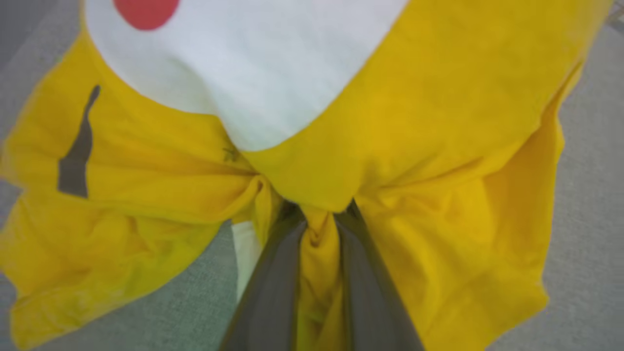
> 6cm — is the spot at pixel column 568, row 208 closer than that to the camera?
no
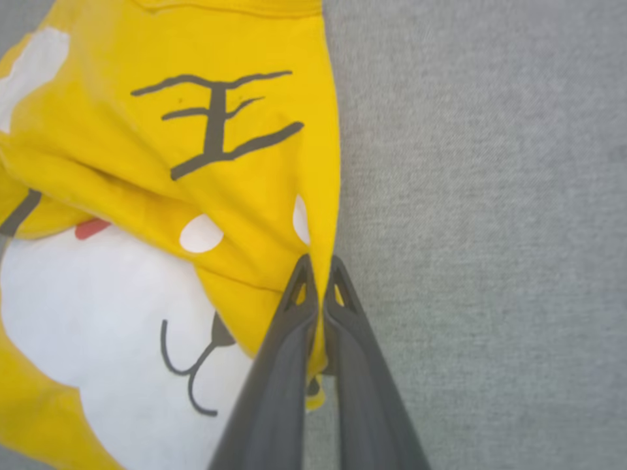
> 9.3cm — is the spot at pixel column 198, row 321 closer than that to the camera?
no
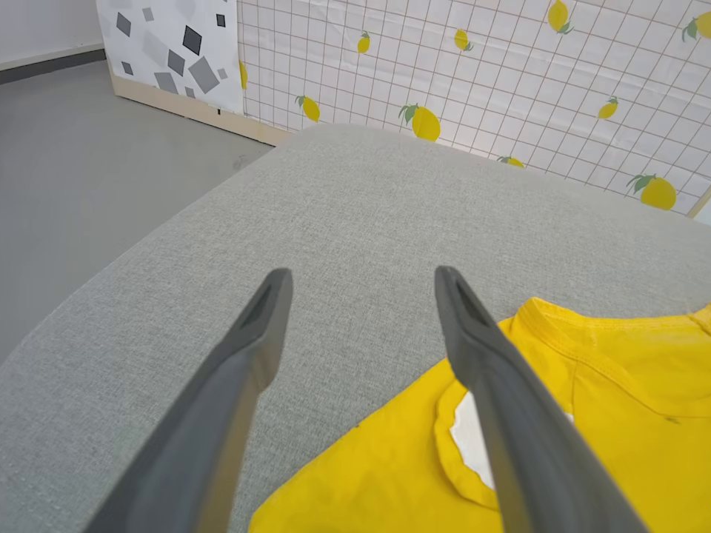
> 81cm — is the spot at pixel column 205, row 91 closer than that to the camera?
no
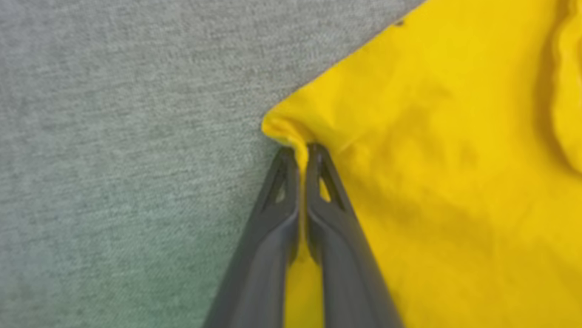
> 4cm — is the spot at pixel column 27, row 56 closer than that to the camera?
no
